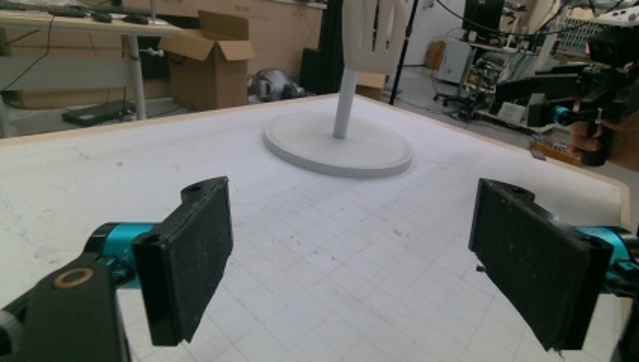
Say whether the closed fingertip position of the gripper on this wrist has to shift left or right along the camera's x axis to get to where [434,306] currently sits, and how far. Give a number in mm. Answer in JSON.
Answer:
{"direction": "right", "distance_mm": 69}

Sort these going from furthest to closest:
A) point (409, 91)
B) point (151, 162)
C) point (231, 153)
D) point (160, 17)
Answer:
point (409, 91) → point (160, 17) → point (231, 153) → point (151, 162)

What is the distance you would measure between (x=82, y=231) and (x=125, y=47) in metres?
2.205

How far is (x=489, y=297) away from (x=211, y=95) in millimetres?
2235

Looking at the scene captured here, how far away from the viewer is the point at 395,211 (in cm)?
32.4

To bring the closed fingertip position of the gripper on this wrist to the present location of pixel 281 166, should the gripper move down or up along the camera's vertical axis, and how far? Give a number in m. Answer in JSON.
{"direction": "up", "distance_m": 0.024}

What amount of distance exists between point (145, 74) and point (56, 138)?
88.85 inches

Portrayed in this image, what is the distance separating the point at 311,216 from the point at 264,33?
9.876ft

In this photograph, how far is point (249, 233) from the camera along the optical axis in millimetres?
264

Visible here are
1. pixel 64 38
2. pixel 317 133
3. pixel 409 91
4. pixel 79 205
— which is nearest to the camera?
pixel 79 205

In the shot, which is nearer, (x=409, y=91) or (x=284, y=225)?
(x=284, y=225)

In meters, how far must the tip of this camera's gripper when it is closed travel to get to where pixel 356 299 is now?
0.128

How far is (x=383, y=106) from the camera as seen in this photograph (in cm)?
69.7

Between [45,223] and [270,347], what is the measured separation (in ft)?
0.647

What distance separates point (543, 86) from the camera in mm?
378

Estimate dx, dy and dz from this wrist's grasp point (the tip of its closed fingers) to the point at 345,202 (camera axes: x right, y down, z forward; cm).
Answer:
(1.7, 1.4, 21.2)

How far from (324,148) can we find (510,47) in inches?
156.00

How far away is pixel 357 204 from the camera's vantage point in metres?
0.325

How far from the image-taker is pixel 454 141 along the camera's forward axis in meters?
0.549

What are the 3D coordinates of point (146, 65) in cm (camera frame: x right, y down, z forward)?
(-120.6, -80.7, 227.2)

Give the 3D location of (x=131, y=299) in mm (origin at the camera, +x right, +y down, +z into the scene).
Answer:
(-113, 71, 195)

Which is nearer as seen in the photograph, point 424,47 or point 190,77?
point 190,77

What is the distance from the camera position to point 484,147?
547 millimetres

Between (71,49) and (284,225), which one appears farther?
(71,49)

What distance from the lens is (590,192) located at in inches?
17.43

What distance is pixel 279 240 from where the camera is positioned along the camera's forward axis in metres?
0.262

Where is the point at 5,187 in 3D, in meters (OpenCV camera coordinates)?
(-0.265, 0.006, 0.274)
